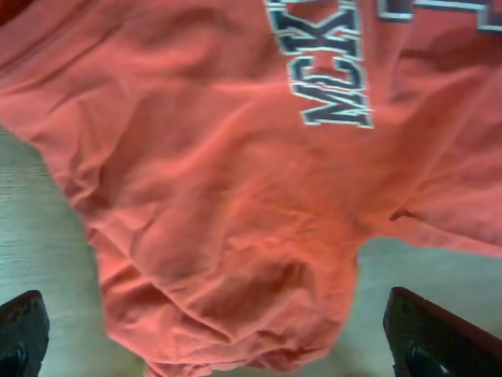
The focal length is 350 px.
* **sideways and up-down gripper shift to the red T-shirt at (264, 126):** 2.7 cm right, then 1.3 cm up
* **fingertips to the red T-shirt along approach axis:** 12.7 cm
